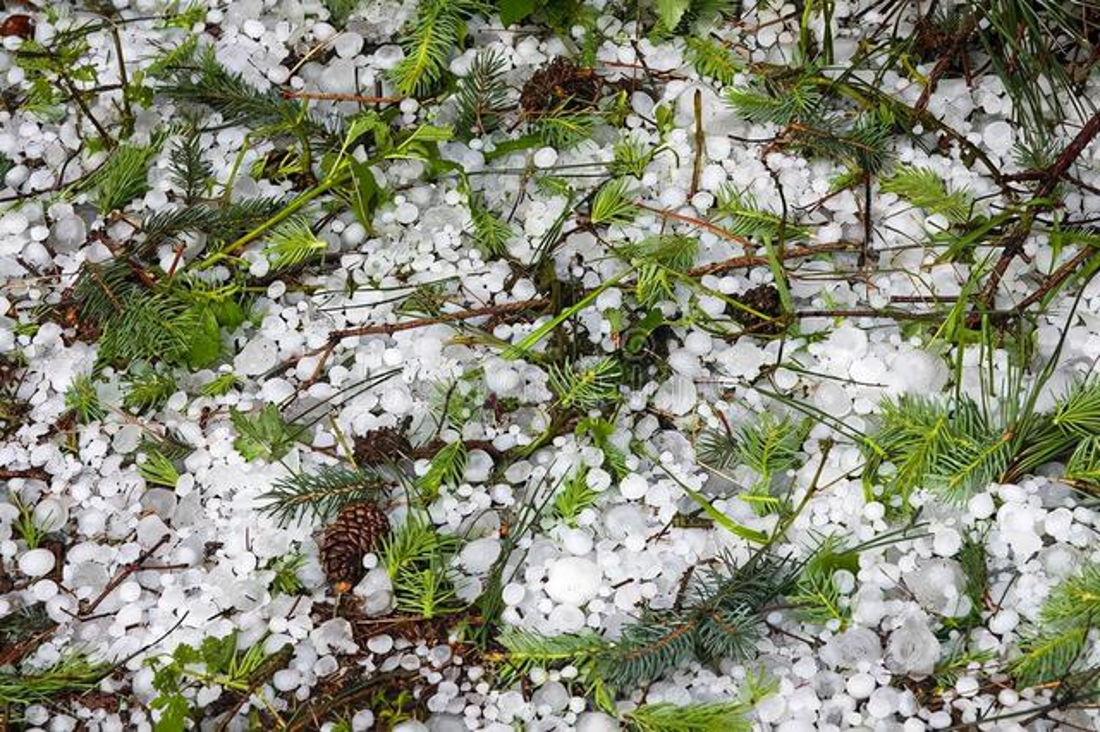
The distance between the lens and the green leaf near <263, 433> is 123 cm.
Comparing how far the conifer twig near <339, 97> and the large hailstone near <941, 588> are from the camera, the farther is the conifer twig.
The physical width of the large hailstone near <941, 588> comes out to 3 cm.
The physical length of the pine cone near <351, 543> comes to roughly 6 cm.
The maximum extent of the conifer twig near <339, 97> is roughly 9 cm.
